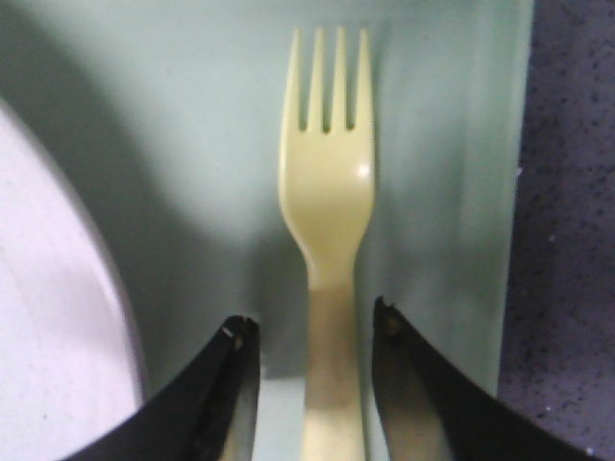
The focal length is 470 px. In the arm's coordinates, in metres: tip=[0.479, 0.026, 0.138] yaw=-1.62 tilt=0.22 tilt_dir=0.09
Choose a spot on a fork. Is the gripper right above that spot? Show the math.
Fork: at (325, 181)
Going straight down, the gripper lands at: (317, 337)
Offset right in the picture ≈ 0.003 m
Offset up in the picture ≈ 0.041 m
Picture right, in the arm's axes = (cos(yaw), sin(yaw)) = (cos(-1.62), sin(-1.62)) = (-0.049, -0.999)
Picture up, in the arm's axes = (-sin(yaw), cos(yaw)) = (0.999, -0.049)
Move = offset right × picture right + offset up × picture up = 0.003 × (-0.049, -0.999) + 0.041 × (0.999, -0.049) = (0.041, -0.005) m
Target = tip + move = (0.479, 0.026) + (0.041, -0.005) = (0.520, 0.021) m
Length of the move = √(0.041² + (-0.005)²) = 0.041 m
Lined up (within 0.02 m)? 0.041 ≥ 0.02, so no
